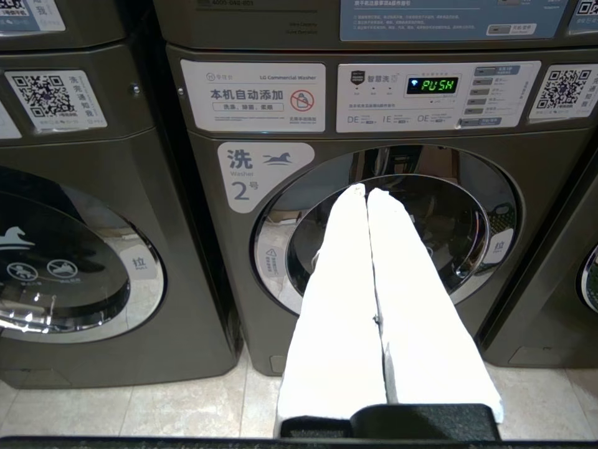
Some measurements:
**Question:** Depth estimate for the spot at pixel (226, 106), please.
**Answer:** 22.9 inches, roughly.

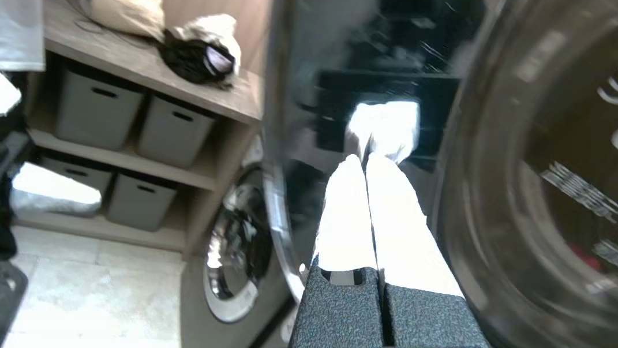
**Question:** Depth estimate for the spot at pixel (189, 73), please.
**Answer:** 58.3 inches, roughly.

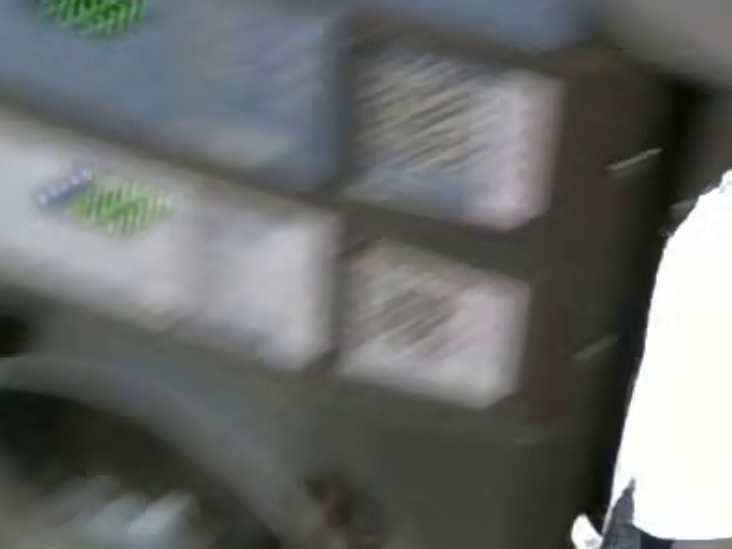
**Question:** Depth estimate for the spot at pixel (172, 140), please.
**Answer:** 29.5 inches, roughly.

